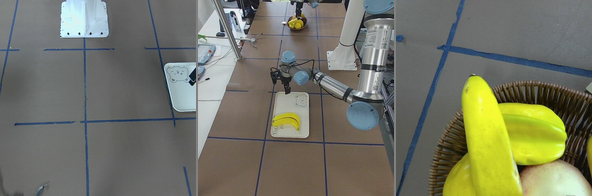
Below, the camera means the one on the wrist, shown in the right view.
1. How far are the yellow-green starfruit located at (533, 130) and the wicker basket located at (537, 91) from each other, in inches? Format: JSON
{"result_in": 2.3}
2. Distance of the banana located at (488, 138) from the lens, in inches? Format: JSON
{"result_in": 6.0}
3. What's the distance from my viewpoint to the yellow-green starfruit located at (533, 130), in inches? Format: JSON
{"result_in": 7.5}
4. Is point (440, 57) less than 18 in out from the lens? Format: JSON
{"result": true}
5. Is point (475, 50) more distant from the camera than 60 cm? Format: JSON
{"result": false}
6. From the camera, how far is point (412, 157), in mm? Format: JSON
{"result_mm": 279}
